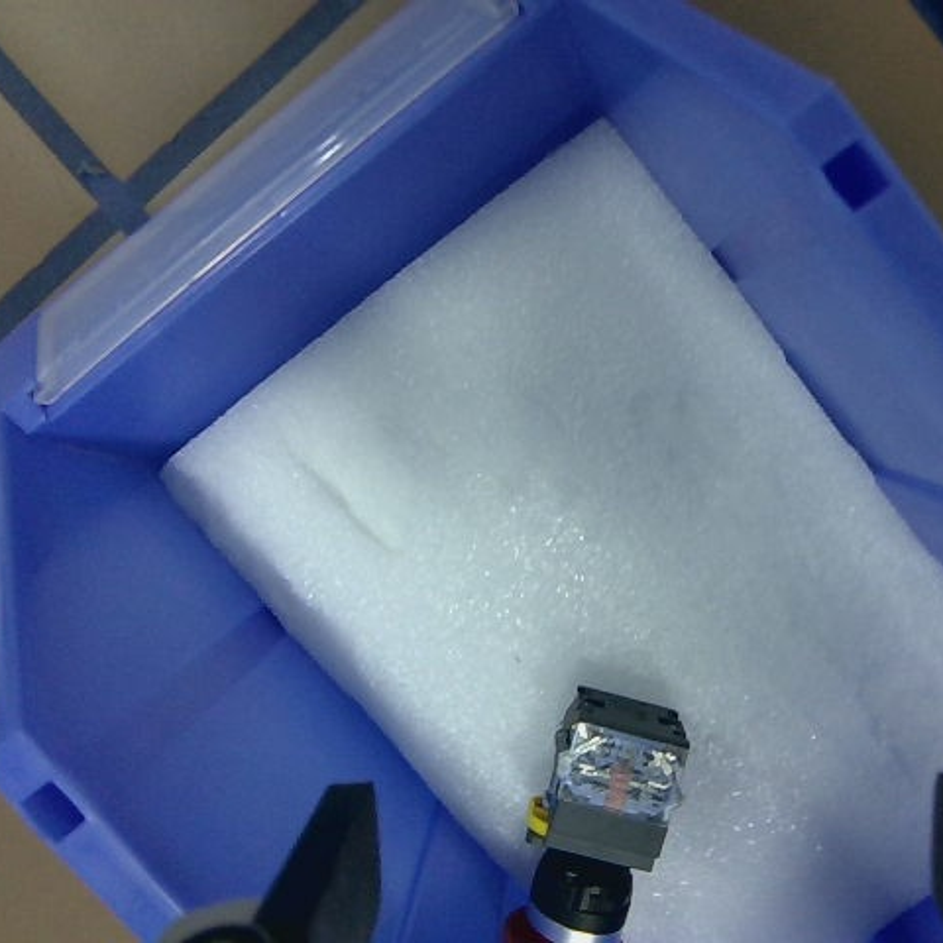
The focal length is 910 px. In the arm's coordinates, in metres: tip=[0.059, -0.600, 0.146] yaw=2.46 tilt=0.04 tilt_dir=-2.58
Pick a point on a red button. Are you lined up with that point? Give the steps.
Red button: pixel (610, 808)
Where the gripper would land: (616, 634)
Gap right in the picture ≈ -0.003 m
Gap up in the picture ≈ -0.042 m
Picture right, in the arm's axes = (cos(yaw), sin(yaw)) = (cos(2.46), sin(2.46)) = (-0.777, 0.630)
Picture up, in the arm's axes = (-sin(yaw), cos(yaw)) = (-0.630, -0.777)
Move = gap right × picture right + gap up × picture up = -0.003 × (-0.777, 0.630) + (-0.042) × (-0.630, -0.777) = (0.029, 0.031) m
Target = tip + move = (0.059, -0.600) + (0.029, 0.031) = (0.088, -0.569) m
Length of the move = √(0.029² + 0.031²) = 0.042 m
Lined up (within 0.02 m)? 0.042 ≥ 0.02, so no
